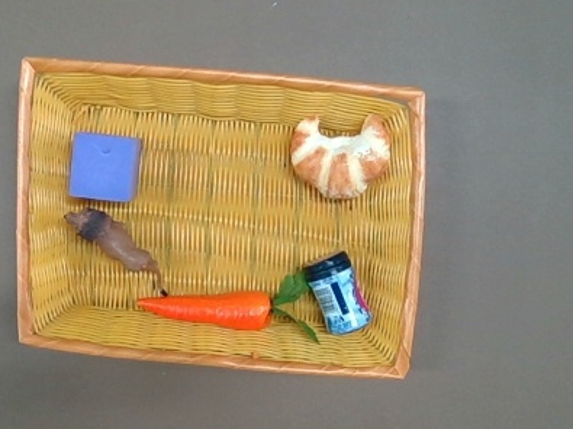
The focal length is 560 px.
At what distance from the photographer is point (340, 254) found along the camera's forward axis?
58.3cm

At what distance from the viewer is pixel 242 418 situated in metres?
0.606

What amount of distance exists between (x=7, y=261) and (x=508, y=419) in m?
0.580

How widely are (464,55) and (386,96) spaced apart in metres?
0.128

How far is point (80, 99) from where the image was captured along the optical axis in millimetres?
571

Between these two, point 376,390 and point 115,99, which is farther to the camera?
point 376,390

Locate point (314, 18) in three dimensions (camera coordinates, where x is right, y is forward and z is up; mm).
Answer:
(28, 617, 209)

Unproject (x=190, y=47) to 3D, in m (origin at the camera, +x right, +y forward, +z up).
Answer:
(-0.104, 0.606, 0.179)

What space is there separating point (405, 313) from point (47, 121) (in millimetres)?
406

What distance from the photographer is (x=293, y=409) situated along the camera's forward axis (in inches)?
24.06

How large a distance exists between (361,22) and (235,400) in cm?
43.2

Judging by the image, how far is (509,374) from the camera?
63.1cm

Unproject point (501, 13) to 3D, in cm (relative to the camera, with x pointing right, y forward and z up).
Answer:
(22.6, 63.2, 21.2)

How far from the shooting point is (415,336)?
2.042 ft

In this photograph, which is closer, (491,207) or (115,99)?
(115,99)

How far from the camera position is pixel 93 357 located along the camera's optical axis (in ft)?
1.949

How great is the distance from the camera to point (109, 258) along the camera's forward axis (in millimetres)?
590

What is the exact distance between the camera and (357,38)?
62.0cm

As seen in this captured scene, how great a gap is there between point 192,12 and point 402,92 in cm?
23.9

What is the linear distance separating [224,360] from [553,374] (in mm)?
367
